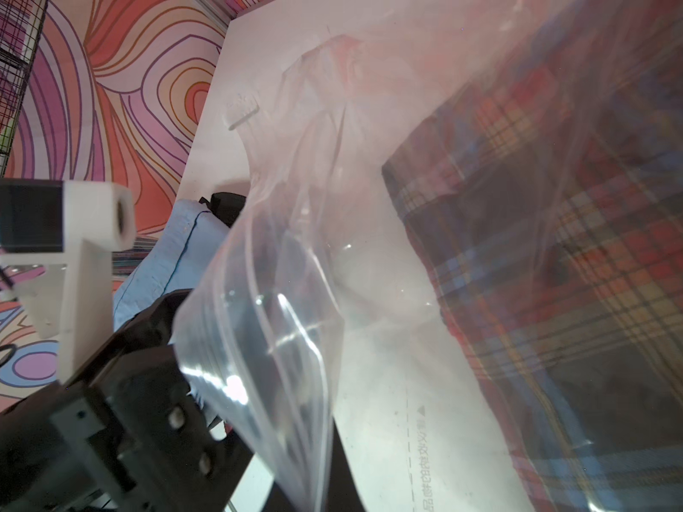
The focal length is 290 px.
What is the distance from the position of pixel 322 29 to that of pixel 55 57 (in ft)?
1.586

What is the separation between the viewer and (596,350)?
167 mm

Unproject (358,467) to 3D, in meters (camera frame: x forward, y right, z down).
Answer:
(0.273, 0.015, 0.186)

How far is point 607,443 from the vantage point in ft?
0.524

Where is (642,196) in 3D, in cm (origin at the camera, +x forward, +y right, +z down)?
(16.0, 15.2, -2.8)

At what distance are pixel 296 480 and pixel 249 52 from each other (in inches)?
25.91

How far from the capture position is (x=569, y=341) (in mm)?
174

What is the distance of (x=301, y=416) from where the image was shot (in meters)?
0.083

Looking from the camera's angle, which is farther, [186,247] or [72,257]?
[186,247]

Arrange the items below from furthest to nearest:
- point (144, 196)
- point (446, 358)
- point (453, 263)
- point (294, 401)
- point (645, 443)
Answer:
1. point (144, 196)
2. point (446, 358)
3. point (453, 263)
4. point (645, 443)
5. point (294, 401)

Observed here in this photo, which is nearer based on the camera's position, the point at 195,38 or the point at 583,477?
the point at 583,477

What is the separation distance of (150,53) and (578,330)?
2.620ft

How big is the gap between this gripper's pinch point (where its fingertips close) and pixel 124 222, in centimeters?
13.8

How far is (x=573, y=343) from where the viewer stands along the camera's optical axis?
0.567 ft

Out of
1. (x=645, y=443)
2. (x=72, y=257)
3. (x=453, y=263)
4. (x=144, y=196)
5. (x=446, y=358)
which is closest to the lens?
(x=72, y=257)

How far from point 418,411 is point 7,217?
29.1 cm

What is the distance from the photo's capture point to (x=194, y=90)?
25.69 inches

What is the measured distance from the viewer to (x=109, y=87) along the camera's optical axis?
1.751 feet

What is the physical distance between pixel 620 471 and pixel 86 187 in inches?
11.54

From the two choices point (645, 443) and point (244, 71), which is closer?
point (645, 443)

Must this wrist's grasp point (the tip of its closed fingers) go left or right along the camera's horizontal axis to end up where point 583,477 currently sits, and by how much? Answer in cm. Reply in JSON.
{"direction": "right", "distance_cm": 13.5}

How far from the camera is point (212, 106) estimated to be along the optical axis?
23.16 inches

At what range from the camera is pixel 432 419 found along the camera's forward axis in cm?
24.7

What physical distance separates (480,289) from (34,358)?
80.2 centimetres

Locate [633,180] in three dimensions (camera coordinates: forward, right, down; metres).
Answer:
(0.162, 0.149, -0.036)

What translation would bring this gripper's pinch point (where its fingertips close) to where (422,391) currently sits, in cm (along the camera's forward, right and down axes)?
(16.1, 7.7, 5.9)

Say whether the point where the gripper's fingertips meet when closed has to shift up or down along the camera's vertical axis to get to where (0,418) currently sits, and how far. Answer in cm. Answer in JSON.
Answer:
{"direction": "down", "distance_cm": 2.3}
